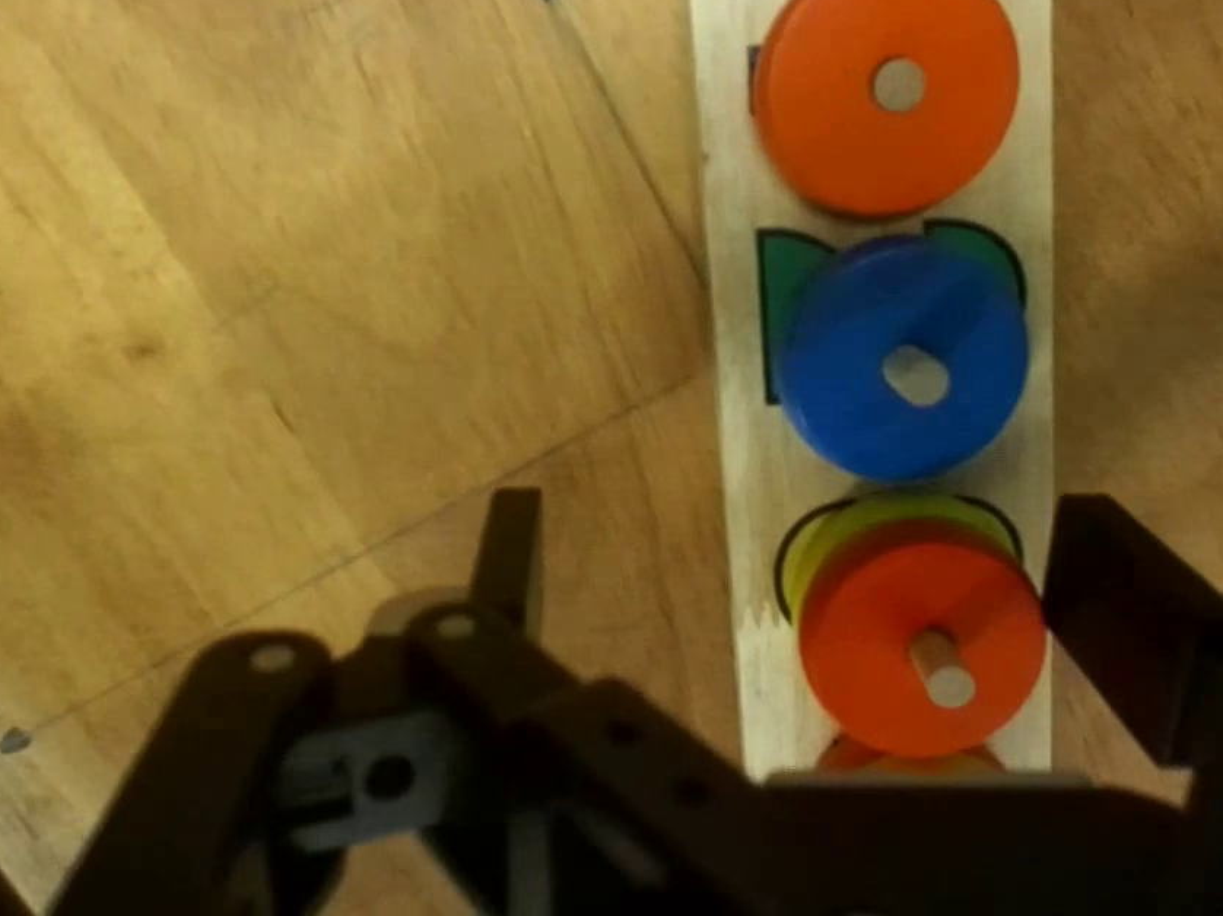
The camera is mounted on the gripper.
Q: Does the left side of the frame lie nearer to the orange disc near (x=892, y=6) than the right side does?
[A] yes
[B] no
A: B
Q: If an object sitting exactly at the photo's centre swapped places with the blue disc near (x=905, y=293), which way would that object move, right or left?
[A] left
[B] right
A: B
